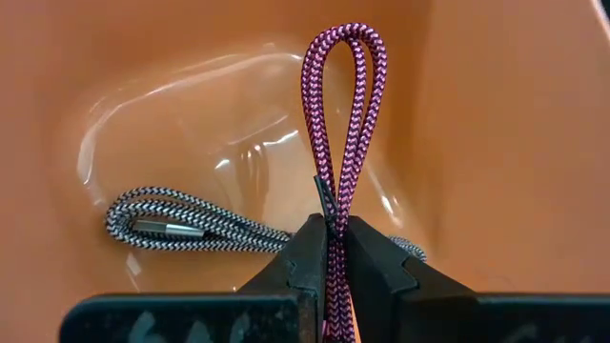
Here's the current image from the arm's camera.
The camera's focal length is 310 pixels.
Verify: the surface at column 529, row 46 has smaller depth from the camera than the surface at column 390, row 312. Answer yes or no.
=> no
Distance of the surface at column 53, row 171 from the lens? I need it in cm. Just the number.
=> 13.0
I want the one farther from the camera, the surface at column 198, row 156 or the surface at column 76, row 66.
=> surface at column 198, row 156
Figure out whether the surface at column 85, row 241 or the surface at column 289, row 254 is nearer the camera.
=> surface at column 289, row 254
What's the straight distance from the surface at column 85, row 241 over to the surface at column 289, row 254? I need it in cm. Just the number.
=> 11.3
Judging from the image, how far is the surface at column 198, row 156 from the surface at column 53, row 171? I need it in cm. Just the number.
=> 6.1
